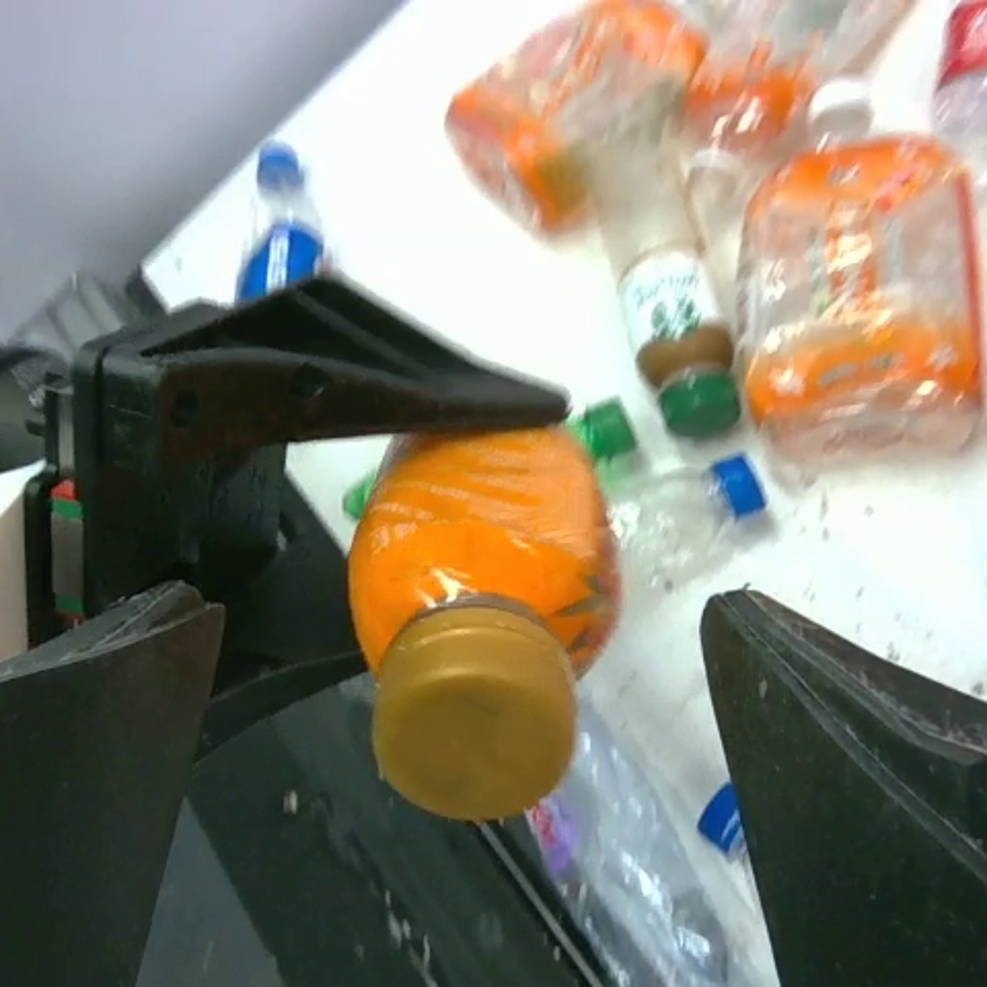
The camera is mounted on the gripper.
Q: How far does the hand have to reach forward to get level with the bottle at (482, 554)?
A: ~1.2 in
